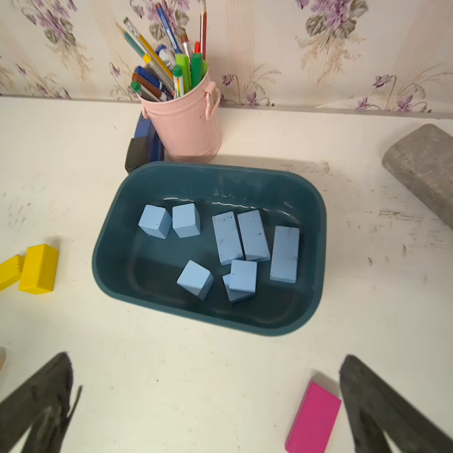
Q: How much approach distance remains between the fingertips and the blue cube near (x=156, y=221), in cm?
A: 23.5 centimeters.
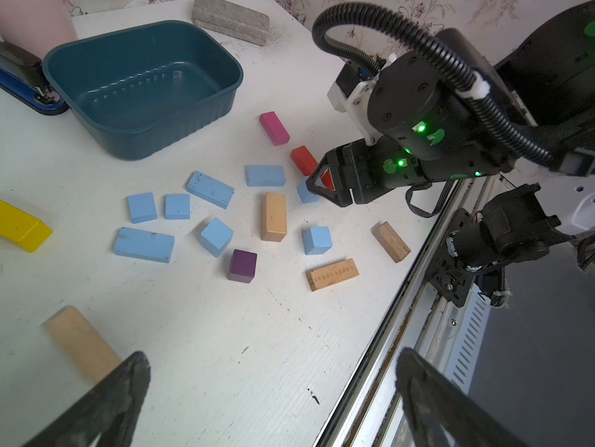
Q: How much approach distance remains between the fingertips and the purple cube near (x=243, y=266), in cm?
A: 18.6 centimeters.
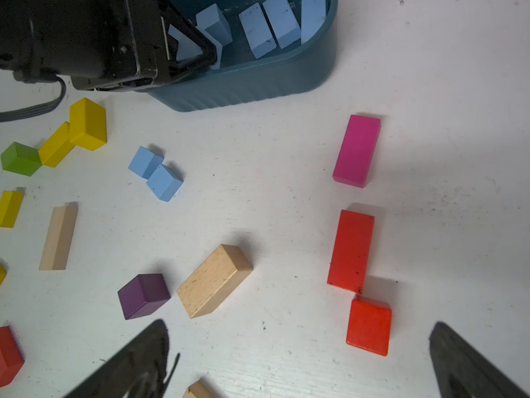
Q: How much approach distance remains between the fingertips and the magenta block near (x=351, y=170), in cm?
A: 14.8 centimeters.
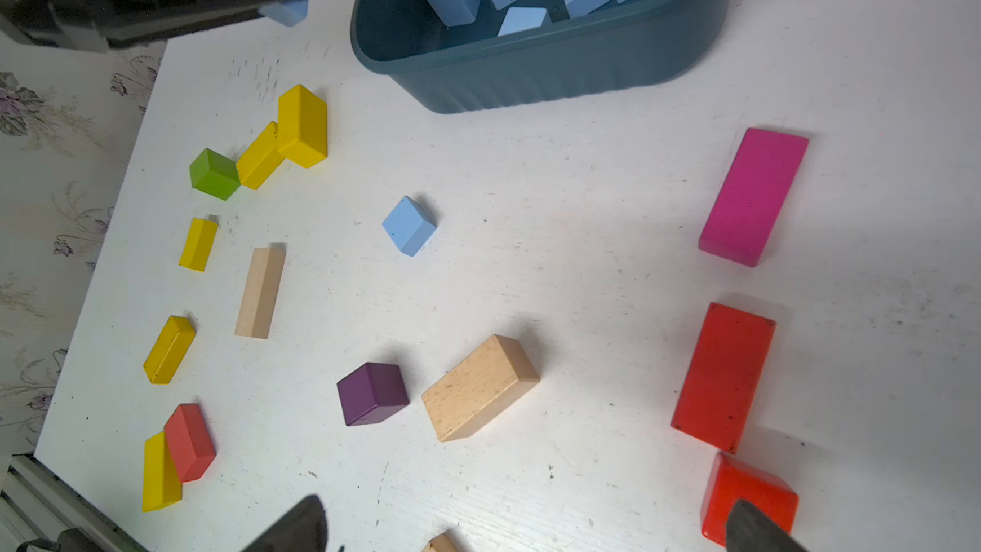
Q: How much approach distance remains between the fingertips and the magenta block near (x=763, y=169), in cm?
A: 13.3 centimeters.
